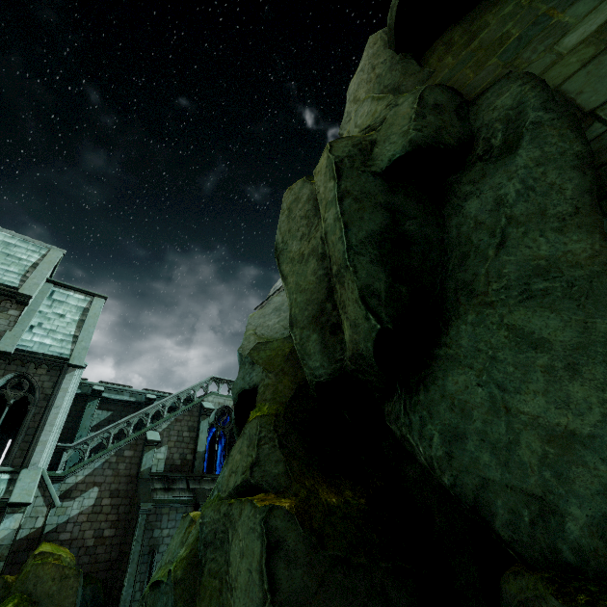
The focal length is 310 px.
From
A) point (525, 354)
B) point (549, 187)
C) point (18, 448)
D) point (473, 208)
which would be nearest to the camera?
point (525, 354)

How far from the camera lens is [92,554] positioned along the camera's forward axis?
14969mm

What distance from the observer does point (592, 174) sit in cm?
383

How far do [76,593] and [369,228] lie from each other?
16.2 metres

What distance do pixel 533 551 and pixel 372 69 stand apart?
1057 cm

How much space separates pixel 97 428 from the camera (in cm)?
1947

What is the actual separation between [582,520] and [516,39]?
7297 millimetres

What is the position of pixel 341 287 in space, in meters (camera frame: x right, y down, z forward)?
(0.61, -0.26, 4.89)

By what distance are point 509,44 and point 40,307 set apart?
2433 centimetres

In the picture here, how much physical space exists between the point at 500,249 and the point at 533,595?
3.63 meters

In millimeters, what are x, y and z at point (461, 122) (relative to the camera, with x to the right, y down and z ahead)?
(2798, -3205, 5431)

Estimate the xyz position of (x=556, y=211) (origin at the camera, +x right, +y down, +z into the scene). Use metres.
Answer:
(3.21, -1.17, 3.88)

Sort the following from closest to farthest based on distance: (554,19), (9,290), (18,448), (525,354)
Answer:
1. (525,354)
2. (554,19)
3. (18,448)
4. (9,290)

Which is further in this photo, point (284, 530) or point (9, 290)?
point (9, 290)

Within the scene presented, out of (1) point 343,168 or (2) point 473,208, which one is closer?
(2) point 473,208

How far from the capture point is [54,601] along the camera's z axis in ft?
35.7

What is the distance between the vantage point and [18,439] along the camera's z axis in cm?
1469

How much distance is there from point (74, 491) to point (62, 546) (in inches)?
101

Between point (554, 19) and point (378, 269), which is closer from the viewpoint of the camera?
point (378, 269)

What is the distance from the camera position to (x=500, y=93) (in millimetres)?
5239

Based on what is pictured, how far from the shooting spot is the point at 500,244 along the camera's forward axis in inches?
161

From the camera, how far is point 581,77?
4.34 meters

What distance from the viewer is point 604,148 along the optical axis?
3829 millimetres
